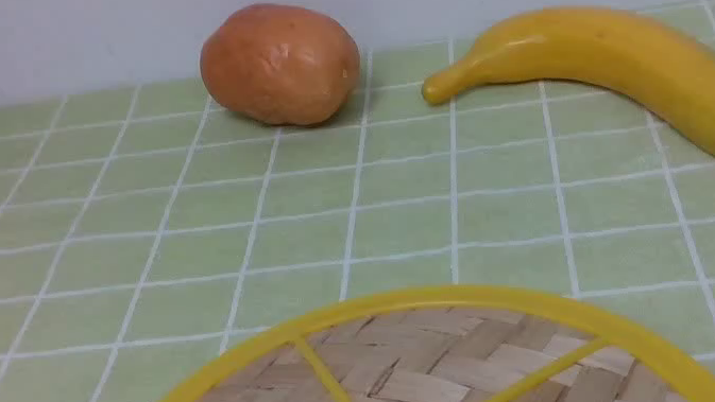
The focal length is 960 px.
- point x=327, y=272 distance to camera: 38.3 cm
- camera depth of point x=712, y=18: 48.6 cm
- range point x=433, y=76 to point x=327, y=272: 13.7 cm
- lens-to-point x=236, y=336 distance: 36.2 cm
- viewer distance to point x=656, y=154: 40.1 cm
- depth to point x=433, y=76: 47.5 cm
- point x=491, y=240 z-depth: 37.8 cm
